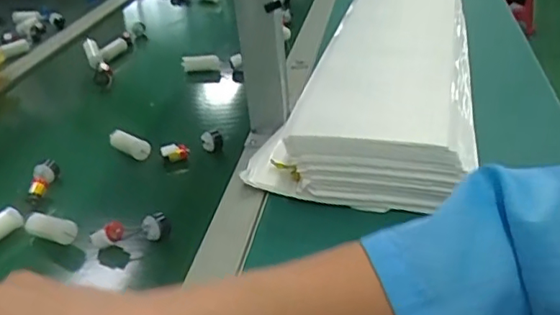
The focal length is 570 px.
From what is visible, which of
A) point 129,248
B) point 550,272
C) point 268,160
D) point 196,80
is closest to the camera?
point 550,272

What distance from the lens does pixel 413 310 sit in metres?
0.278

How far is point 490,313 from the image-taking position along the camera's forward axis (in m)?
0.276

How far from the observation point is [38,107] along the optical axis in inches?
53.18

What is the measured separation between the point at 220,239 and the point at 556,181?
333 millimetres

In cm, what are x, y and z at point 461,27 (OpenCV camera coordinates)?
(23.9, -17.1, 75.3)

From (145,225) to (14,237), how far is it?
0.411 feet

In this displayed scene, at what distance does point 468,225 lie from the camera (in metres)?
0.300

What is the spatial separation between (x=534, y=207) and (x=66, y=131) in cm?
130.4

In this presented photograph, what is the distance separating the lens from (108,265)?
50.4 cm

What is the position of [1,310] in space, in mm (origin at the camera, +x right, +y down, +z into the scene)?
(-120, 66, 249)

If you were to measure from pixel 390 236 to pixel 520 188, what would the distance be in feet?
0.244

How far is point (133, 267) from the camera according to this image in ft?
1.658

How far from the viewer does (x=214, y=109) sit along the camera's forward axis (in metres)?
0.871

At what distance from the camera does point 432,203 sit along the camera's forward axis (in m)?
0.492

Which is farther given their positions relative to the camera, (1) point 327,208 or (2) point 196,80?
(2) point 196,80

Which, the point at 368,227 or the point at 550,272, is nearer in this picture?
the point at 550,272

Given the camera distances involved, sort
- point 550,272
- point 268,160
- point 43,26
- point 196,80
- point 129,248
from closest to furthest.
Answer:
point 550,272 → point 129,248 → point 268,160 → point 196,80 → point 43,26

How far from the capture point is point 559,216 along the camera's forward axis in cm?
27.1

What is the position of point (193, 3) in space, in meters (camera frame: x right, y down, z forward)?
(-0.170, -0.302, 1.126)

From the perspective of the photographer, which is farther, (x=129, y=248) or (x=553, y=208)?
(x=129, y=248)

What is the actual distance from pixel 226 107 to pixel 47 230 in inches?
15.67

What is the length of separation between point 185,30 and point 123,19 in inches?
10.54
